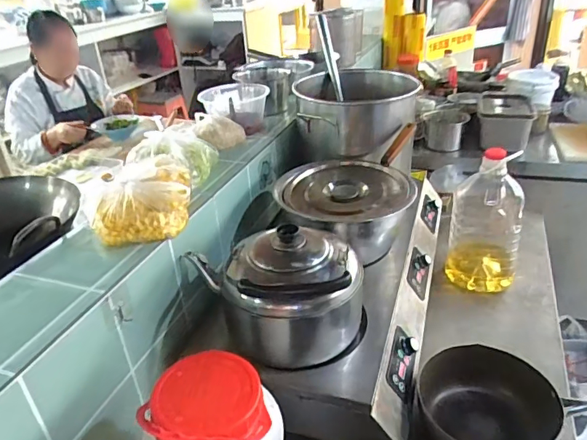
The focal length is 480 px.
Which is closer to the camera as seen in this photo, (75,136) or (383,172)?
(383,172)

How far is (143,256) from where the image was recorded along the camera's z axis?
722 mm

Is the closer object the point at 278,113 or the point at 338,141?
the point at 338,141

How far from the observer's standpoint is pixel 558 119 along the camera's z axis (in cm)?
158.5

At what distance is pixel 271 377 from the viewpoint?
2.424 ft

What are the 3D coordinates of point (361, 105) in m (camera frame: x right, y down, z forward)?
(0.145, -0.244, 1.012)

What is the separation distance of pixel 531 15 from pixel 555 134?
1228 millimetres

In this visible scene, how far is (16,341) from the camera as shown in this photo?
0.592 metres

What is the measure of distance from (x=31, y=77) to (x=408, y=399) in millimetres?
1811

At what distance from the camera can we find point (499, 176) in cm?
99.2

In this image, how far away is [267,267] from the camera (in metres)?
0.721

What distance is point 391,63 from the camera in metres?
1.922

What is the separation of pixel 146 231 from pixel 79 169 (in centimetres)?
110.2

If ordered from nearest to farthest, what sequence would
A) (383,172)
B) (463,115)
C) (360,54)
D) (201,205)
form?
(201,205)
(383,172)
(463,115)
(360,54)

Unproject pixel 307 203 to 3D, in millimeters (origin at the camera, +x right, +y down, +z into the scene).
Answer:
(29, -33, 953)

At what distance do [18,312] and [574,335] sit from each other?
1.551 m

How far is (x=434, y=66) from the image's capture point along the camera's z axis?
1794mm

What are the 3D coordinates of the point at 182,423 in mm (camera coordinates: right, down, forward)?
(-123, 225, 525)

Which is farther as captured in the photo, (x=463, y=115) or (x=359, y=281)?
(x=463, y=115)

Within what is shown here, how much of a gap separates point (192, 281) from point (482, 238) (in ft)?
2.340

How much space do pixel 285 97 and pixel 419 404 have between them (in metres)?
0.869

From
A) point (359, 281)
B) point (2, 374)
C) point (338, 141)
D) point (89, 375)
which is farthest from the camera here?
point (338, 141)

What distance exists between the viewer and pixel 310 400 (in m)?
0.727
